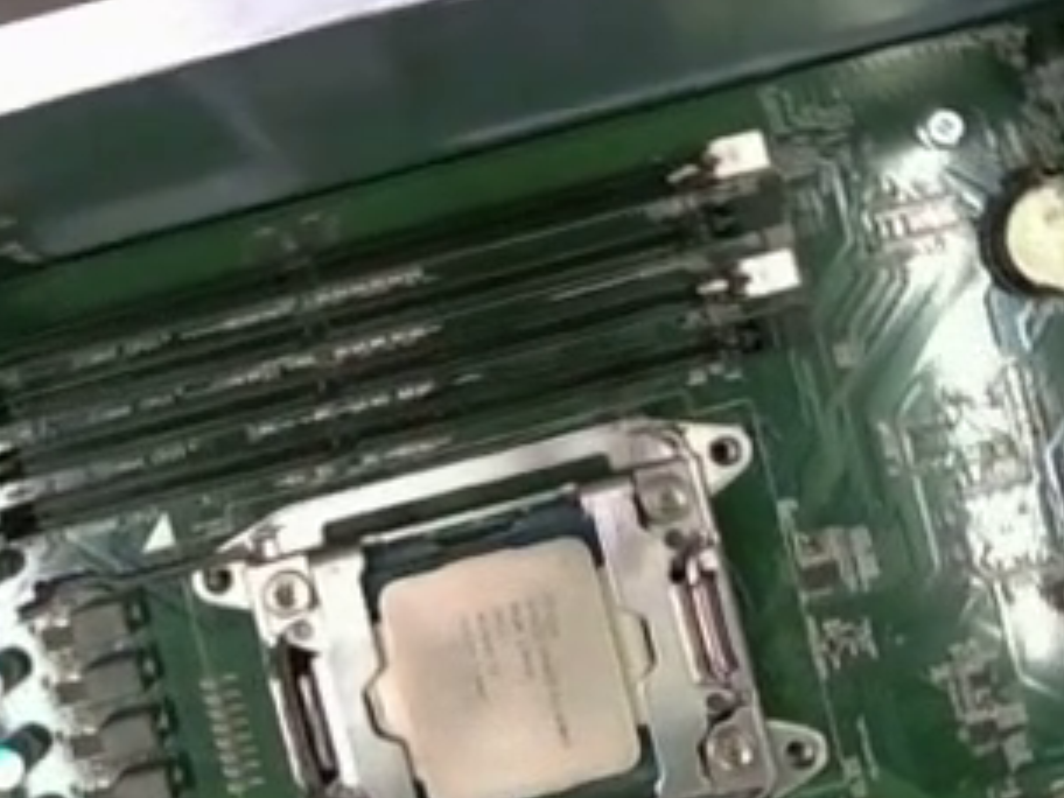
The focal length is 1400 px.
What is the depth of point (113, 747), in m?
0.247
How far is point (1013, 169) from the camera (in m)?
0.248
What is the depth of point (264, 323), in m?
0.251
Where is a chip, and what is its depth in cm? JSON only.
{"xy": [505, 698], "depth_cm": 24.3}
